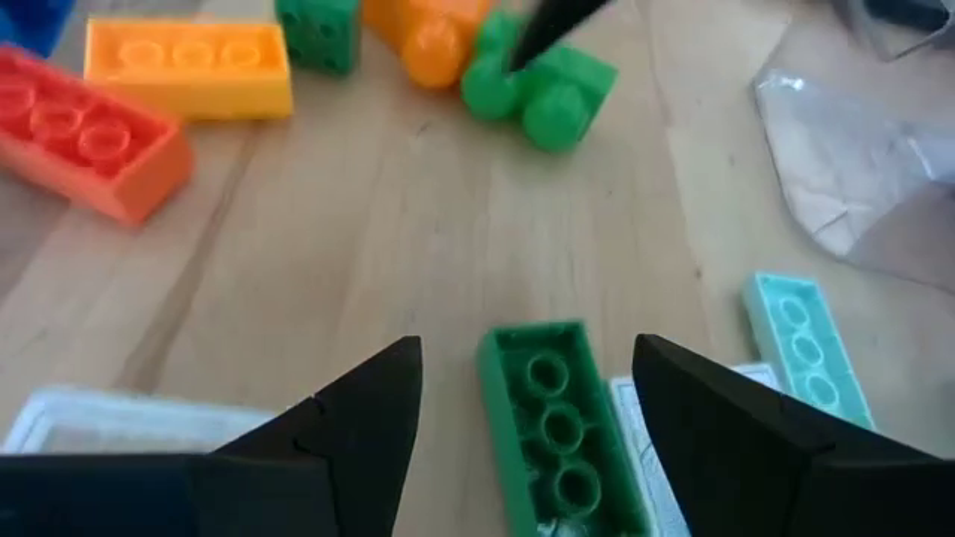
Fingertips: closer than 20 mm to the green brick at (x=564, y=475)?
No.
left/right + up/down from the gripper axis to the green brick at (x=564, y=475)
Right by 13 mm, then down by 43 mm.
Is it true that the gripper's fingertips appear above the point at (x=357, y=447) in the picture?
Yes.
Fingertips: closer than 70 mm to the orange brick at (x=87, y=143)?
No.
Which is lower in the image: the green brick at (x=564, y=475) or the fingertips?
The green brick at (x=564, y=475).
